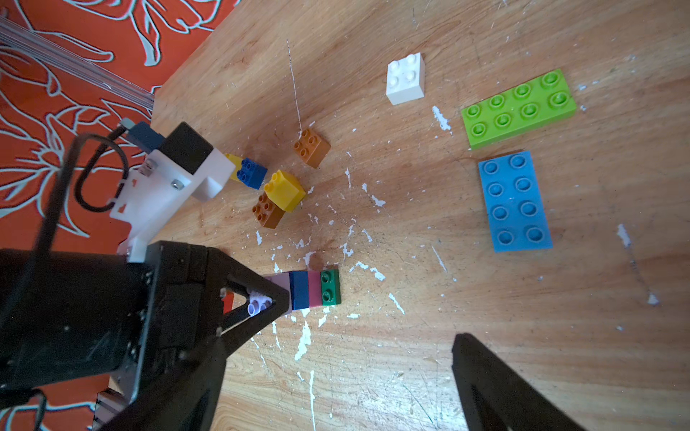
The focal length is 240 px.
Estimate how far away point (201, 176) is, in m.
0.167
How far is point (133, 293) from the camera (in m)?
0.130
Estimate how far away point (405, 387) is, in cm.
19.4
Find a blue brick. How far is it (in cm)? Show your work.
Pixel: (518, 225)
Edges: (503, 156), (524, 250)
Size in pixels = sqrt((524 - 503)^2 + (250 - 156)^2) = 96 px
Actual size: about 6.4 cm
Distance from the camera = focal length * actual size / size in pixels = 240 * 6.4 / 96 = 16.0 cm
